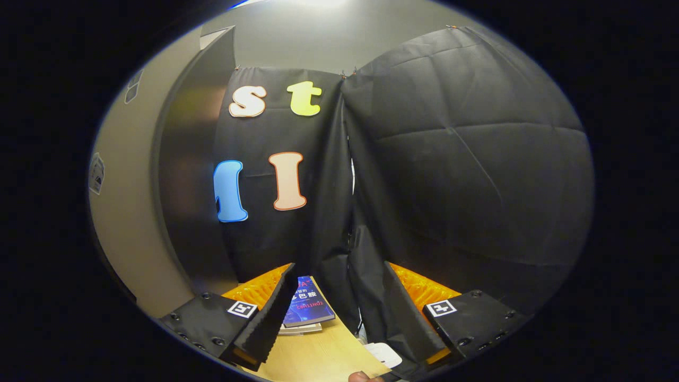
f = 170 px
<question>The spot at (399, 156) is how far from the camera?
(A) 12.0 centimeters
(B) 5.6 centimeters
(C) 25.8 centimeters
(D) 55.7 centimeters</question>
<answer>D</answer>
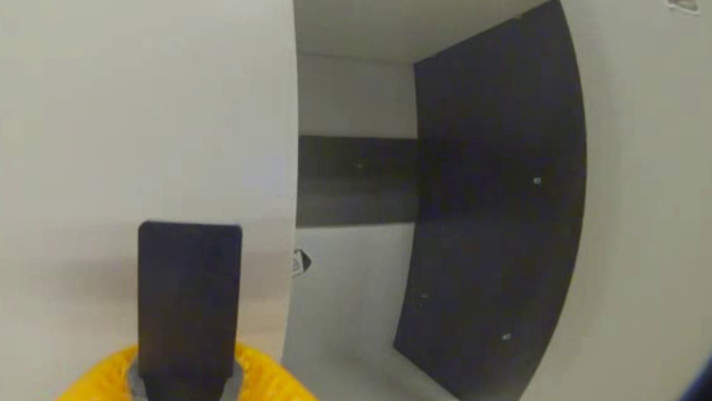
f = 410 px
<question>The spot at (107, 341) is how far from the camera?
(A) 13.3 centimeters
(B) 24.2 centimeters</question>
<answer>A</answer>
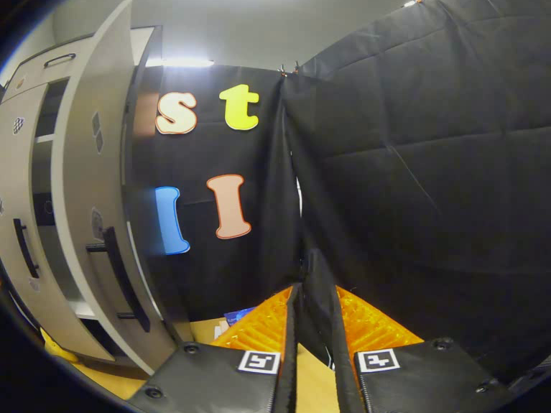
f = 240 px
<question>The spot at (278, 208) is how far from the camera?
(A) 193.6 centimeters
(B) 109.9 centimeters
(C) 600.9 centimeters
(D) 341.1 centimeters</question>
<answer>B</answer>
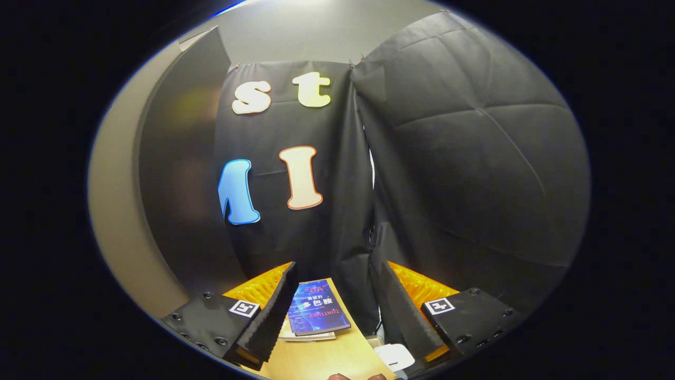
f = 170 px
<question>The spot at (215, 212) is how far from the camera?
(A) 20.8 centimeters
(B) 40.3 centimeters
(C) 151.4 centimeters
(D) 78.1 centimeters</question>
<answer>B</answer>
